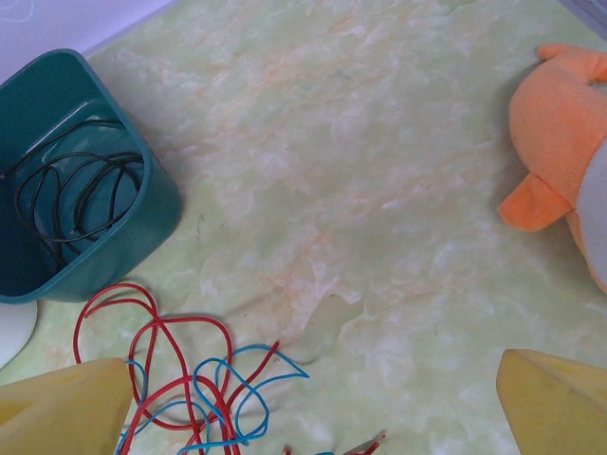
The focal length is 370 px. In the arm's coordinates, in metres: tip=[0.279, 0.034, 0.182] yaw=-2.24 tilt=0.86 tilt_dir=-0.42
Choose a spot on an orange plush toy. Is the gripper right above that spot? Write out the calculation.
Orange plush toy: at (557, 113)
Spot straight below the gripper: (384, 377)
Offset right in the picture ≈ 0.122 m
Offset up in the picture ≈ 0.144 m
Picture right, in the arm's axes = (cos(yaw), sin(yaw)) = (cos(-2.24), sin(-2.24)) = (-0.620, -0.784)
Picture up, in the arm's axes = (-sin(yaw), cos(yaw)) = (0.784, -0.620)
Move = offset right × picture right + offset up × picture up = 0.122 × (-0.620, -0.784) + 0.144 × (0.784, -0.620) = (0.037, -0.185) m
Target = tip + move = (0.279, 0.034) + (0.037, -0.185) = (0.316, -0.151) m
Distance to move = √(0.037² + (-0.185)²) = 0.189 m
Lined up (within 0.02 m)? 0.189 ≥ 0.02, so no
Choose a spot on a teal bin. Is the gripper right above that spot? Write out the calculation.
Teal bin: at (55, 95)
Spot straight below the gripper: (384, 377)
Offset right in the picture ≈ -0.314 m
Offset up in the picture ≈ 0.284 m
Picture right, in the arm's axes = (cos(yaw), sin(yaw)) = (cos(-2.24), sin(-2.24)) = (-0.620, -0.784)
Picture up, in the arm's axes = (-sin(yaw), cos(yaw)) = (0.784, -0.620)
Move = offset right × picture right + offset up × picture up = -0.314 × (-0.620, -0.784) + 0.284 × (0.784, -0.620) = (0.417, 0.070) m
Target = tip + move = (0.279, 0.034) + (0.417, 0.070) = (0.696, 0.104) m
Distance to move = √(0.417² + 0.070²) = 0.423 m
Lined up (within 0.02 m)? 0.423 ≥ 0.02, so no
